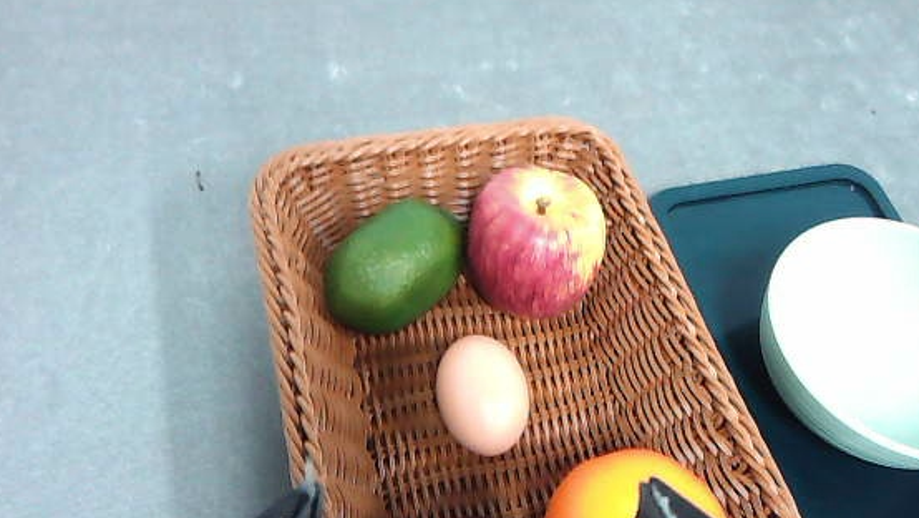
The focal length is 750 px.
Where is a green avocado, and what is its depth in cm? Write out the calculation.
Position in the image: (397, 264)
Edge pixels: (337, 319), (451, 216)
Apparent size = sqrt((451 - 337)**2 + (319 - 216)**2) = 154 px
True size ~ 7.8 cm
Depth = focal length * true size / apparent size = 750 * 7.8 / 154 = 38.0 cm
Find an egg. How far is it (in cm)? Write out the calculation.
Position in the image: (483, 389)
Edge pixels: (482, 336), (482, 454)
Apparent size = 454 - 336 = 118 px
True size ~ 5.7 cm
Depth = focal length * true size / apparent size = 750 * 5.7 / 118 = 36.2 cm
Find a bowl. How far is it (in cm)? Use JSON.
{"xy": [876, 311], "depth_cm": 43.0}
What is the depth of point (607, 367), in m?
0.402
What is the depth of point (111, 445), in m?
0.366
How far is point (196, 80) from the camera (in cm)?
49.7
